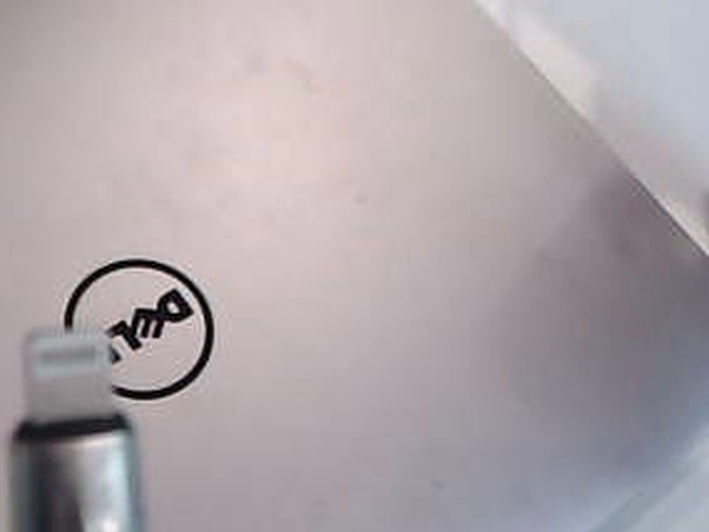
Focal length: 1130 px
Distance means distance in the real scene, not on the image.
Prompt: Distance, the point at (304, 466) to the point at (48, 294)?
Response: 0.082 meters

Prompt: What's the range from the camera to the point at (478, 471)?
Response: 0.310 meters

Prompt: Distance from camera: which is greater, the point at (600, 123) or the point at (304, 466)?
Response: The point at (600, 123)

Prompt: distance from camera to the point at (570, 426)?
Response: 0.325 meters

Prompt: Estimate the camera's range to the point at (180, 145).
Response: 0.325 meters

Prompt: Not the pixel distance, the real one: how far is the point at (180, 145) from the point at (478, 471)?
Response: 0.124 meters

Prompt: From this vantage point, how far off is the point at (635, 75)?
Response: 0.416 meters

Prompt: how far apart the point at (570, 426) and the point at (635, 75)
Response: 0.150 meters

